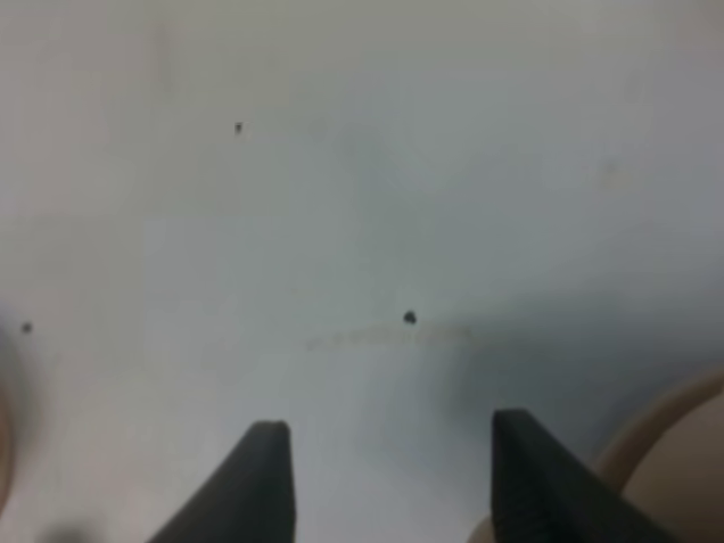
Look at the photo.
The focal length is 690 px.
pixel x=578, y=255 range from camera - 173 mm
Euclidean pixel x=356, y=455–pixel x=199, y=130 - 99 mm
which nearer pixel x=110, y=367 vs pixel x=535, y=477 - pixel x=535, y=477
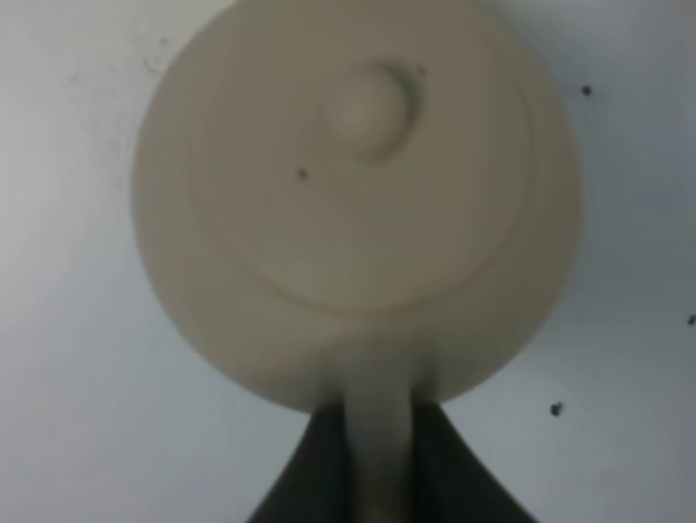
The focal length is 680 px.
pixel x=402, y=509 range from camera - 105 mm
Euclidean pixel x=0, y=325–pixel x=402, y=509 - 178 mm
